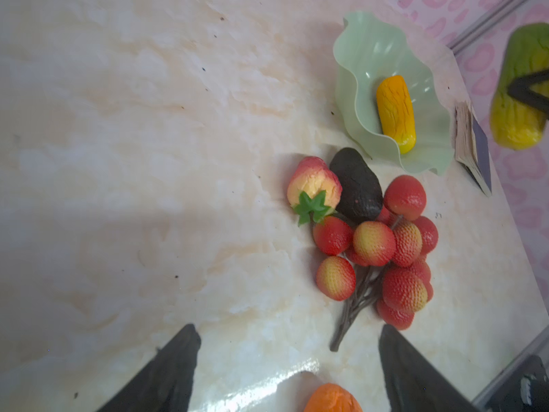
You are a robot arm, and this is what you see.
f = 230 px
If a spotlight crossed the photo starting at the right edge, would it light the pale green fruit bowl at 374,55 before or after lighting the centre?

Before.

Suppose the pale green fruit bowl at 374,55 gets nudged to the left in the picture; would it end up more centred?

Yes.

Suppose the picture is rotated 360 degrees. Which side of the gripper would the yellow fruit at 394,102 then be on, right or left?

Right.

